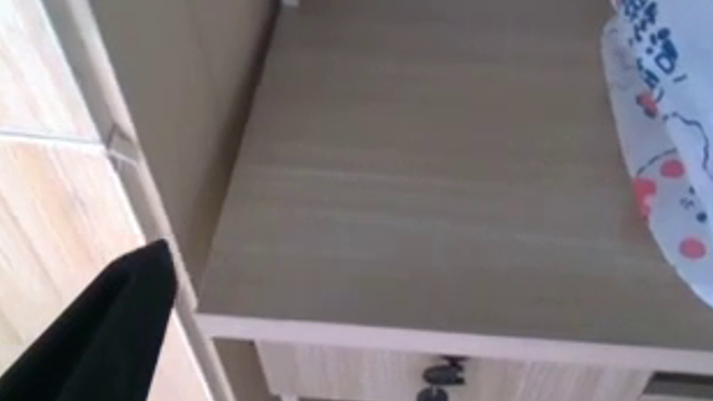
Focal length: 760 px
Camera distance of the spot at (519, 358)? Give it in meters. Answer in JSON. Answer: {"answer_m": 0.493}
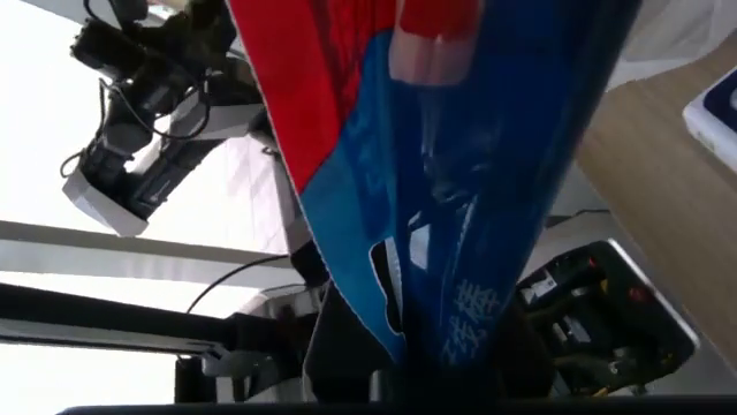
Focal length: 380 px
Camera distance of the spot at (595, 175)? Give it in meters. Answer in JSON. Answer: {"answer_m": 0.405}
